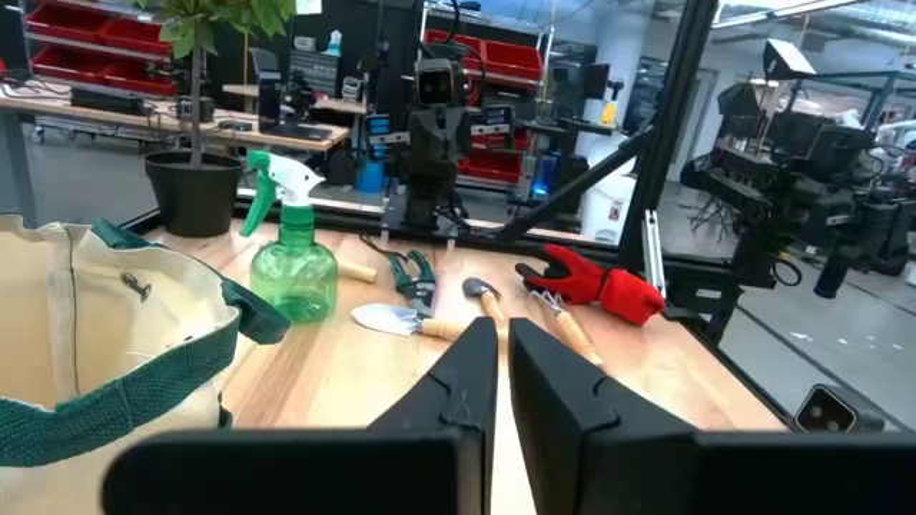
Sharing only one half of the picture, right or left, which half would mostly show the green spray bottle located at (x=294, y=265)? Return JSON. Answer: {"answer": "left"}
If the wooden tool handle located at (x=574, y=334) and the green spray bottle located at (x=294, y=265) traded places in a tray, with the green spray bottle located at (x=294, y=265) moving to where the wooden tool handle located at (x=574, y=334) is, which way in the image would the green spray bottle located at (x=294, y=265) move, left or right? Return JSON. Answer: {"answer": "right"}
